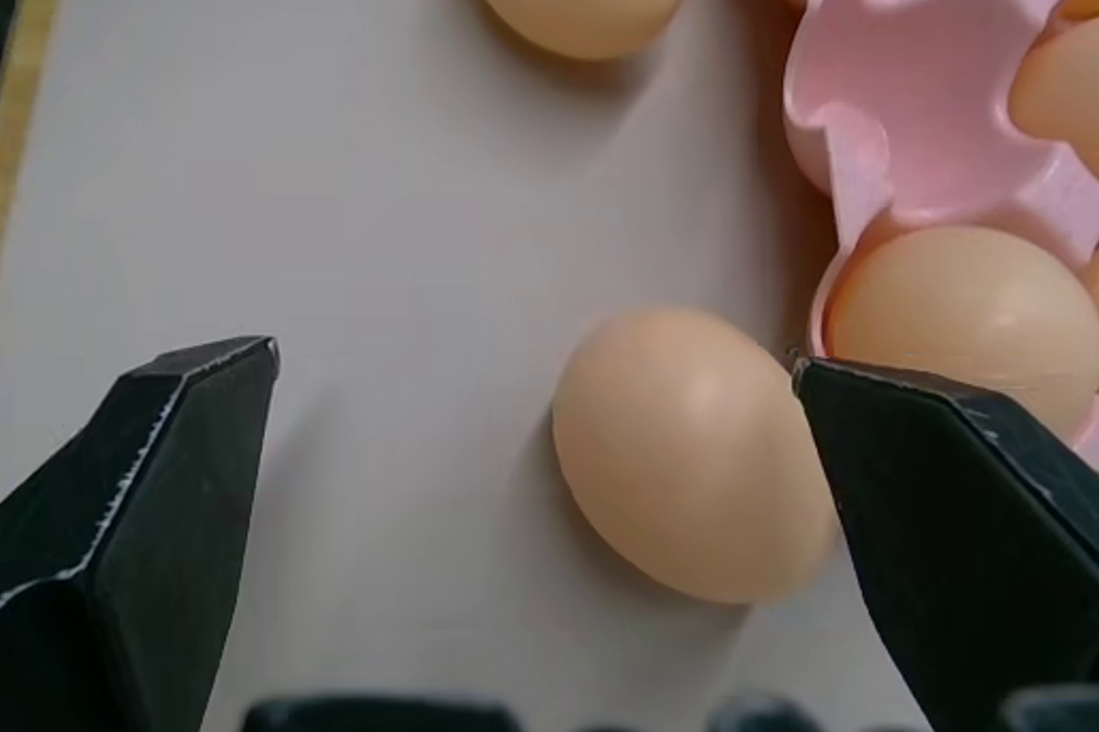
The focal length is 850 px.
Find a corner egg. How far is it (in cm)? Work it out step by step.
Location: (694, 453)
Edge pixels: (639, 311), (736, 602)
Size in the image = √((736 − 639)² + (602 − 311)²) = 307 px
True size ≈ 4.6 cm
Depth = focal length × true size / size in the image = 850 × 4.6 / 307 = 12.7 cm
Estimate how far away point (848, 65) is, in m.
0.160
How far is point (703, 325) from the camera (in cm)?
13.0
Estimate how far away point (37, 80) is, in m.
0.150
